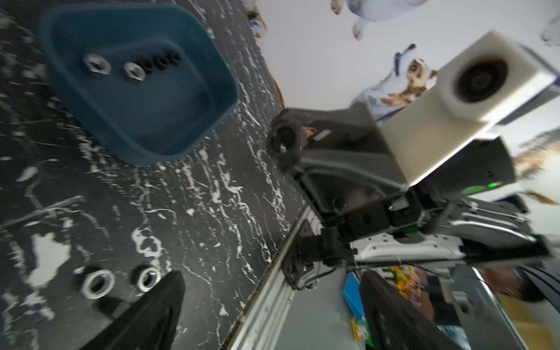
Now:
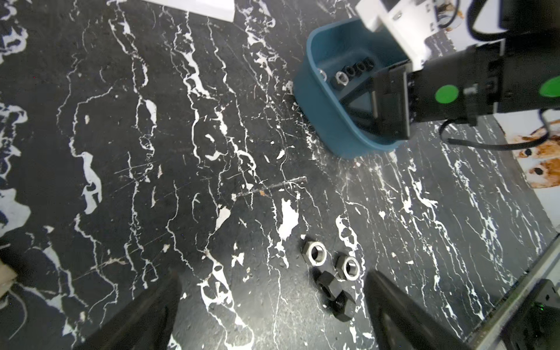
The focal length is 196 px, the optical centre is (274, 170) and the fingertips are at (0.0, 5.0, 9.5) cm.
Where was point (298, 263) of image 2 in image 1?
[72, 305]
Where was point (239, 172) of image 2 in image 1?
out of view
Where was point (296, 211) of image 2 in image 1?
[64, 243]
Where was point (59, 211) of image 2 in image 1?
out of view
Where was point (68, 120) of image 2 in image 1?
out of view
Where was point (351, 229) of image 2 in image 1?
[154, 238]
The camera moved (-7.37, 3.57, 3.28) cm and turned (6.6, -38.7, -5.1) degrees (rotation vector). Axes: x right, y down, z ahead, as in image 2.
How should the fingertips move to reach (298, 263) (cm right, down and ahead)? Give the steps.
In image 1: (72, 305)
Lens distortion: small
With the camera's turn undone = (72, 305) rotated by (-6.6, 38.7, 5.1) degrees = (236, 280)
Parallax in x = 236 − 298 = -62 px
Pixels from centre = 236 − 274 = -38 px
Depth = (focal length × move right − pixels from centre × move ahead) ÷ parallax = (196 × (-7.37) − (-38) × 3.28) ÷ (-62) = (-1444.52 − (-124.64)) ÷ (-62) = -1319.88 ÷ (-62) = 21.3 cm
Right of the camera ≈ 2.7 cm
Down from the camera ≈ 9.5 cm
From the fingertips = (right, down, depth) − fingertips = (2.7, 9.5, 21.3) − (0.0, 5.0, 9.5) = (2.7, 4.5, 11.8) cm
Would the fingertips close on that exact spot? no
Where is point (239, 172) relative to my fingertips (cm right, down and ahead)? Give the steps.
In image 1: out of view, so can't triangulate
Depth by eye ≈ 21.9 cm
Right of the camera = (x − centre x) × depth ÷ focal length = (239 − 274) × 21.9 ÷ 196 = -3.9 cm
Down from the camera = (y − centre y) × depth ÷ focal length = (172 − 170) × 21.9 ÷ 196 = 0.2 cm
From the fingertips = (right, down, depth) − fingertips = (-3.9, 0.2, 21.9) − (0.0, 5.0, 9.5) = (-3.9, -4.8, 12.4) cm
Would the fingertips close on that exact spot? no
